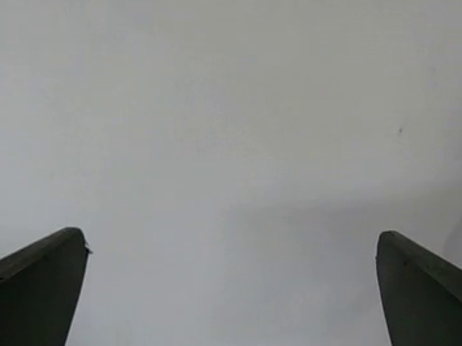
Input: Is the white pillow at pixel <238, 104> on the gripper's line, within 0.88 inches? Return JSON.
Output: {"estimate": false}
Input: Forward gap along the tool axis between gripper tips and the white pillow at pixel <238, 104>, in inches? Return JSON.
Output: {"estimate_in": 4.0}
